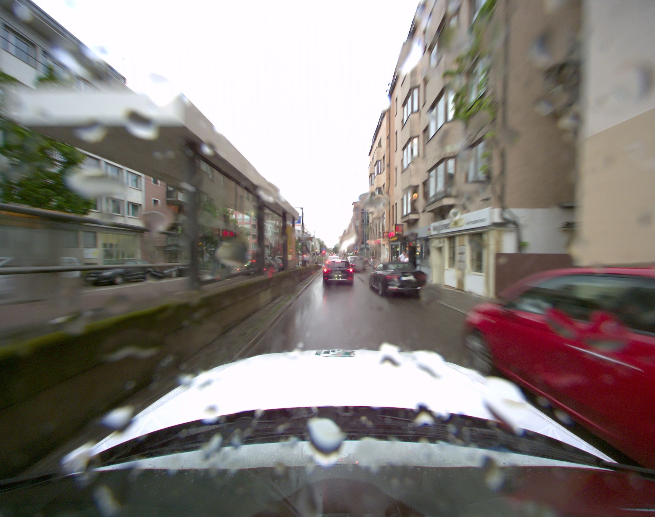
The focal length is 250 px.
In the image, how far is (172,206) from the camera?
32206 mm

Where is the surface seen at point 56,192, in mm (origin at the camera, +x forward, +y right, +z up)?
(14862, -16731, 3837)

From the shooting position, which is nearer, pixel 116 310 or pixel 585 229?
pixel 116 310

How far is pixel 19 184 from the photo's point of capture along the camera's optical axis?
46.9ft

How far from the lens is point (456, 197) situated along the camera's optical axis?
1108 centimetres

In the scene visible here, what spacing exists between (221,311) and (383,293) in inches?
265

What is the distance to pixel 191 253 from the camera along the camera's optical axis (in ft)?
12.5

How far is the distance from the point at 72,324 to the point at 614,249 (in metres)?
8.32

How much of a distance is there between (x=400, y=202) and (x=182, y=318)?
20.0 m

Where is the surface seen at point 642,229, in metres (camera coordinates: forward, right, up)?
(4.44, 5.62, 0.50)

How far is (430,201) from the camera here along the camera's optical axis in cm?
1329

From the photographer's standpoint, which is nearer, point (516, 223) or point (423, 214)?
point (516, 223)

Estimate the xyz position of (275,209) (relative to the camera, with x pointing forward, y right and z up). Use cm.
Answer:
(1006, -234, 191)

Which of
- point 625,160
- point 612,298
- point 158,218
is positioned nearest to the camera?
point 612,298

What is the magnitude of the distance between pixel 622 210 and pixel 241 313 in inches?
313

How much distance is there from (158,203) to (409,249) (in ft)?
94.7

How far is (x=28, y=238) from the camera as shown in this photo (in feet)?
6.13

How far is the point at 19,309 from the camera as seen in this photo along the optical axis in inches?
104

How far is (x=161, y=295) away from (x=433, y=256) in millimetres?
12977

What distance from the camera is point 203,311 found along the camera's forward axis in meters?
3.72

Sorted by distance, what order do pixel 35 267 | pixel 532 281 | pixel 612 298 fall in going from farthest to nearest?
1. pixel 532 281
2. pixel 35 267
3. pixel 612 298

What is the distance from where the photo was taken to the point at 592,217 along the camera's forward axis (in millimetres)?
5283

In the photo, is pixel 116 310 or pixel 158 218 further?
pixel 158 218
